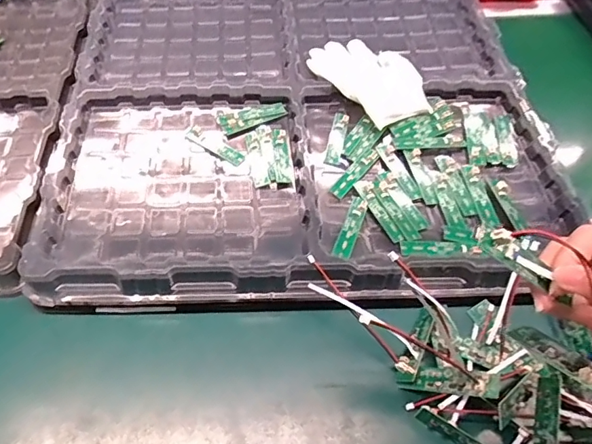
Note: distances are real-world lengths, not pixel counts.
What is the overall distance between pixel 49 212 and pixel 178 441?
0.259 m

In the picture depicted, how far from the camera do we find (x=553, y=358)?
323mm

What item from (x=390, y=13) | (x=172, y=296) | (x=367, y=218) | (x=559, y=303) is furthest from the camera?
(x=390, y=13)

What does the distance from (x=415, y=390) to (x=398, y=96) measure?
0.367m

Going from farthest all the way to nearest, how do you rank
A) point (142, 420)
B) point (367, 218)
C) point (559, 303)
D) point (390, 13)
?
point (390, 13)
point (367, 218)
point (142, 420)
point (559, 303)

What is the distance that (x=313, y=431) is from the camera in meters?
0.401

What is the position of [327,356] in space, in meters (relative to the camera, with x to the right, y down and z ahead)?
(0.029, 0.129, 0.444)

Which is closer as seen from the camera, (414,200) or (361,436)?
(361,436)

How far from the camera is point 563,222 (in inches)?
20.47

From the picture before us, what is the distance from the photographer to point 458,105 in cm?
62.8

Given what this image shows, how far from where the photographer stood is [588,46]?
30.84 inches

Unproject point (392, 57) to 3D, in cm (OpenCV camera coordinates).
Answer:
(12.2, -21.3, 63.4)

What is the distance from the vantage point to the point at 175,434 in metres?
0.386

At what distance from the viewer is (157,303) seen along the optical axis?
0.435 m

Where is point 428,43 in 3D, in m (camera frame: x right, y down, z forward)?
(0.185, -0.251, 0.697)

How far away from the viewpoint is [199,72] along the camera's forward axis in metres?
0.631

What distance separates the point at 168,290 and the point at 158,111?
0.264 meters

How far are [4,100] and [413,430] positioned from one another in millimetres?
616

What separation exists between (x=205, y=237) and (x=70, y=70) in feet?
1.053

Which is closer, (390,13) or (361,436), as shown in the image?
(361,436)

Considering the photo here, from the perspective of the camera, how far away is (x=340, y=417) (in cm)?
41.1

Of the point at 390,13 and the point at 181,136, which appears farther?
the point at 390,13

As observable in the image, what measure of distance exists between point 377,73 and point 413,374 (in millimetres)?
401
